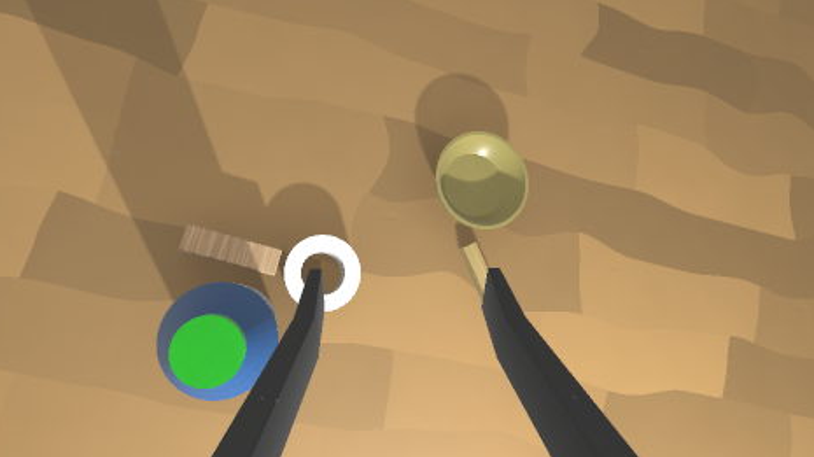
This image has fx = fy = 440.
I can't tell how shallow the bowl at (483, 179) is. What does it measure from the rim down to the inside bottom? Roughly 17 mm
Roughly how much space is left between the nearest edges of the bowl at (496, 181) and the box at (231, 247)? Roughly 126 mm
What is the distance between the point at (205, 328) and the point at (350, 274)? Roughly 150 mm
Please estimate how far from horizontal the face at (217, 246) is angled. Roughly 0°
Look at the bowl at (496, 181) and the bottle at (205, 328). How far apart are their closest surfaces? Roughly 149 mm
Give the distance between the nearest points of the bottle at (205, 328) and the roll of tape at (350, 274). Roughly 15 mm
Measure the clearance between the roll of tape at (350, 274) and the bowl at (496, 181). Roughly 79 mm
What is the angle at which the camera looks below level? Roughly 71°
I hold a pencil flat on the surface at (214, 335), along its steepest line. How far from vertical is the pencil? Roughly 90°
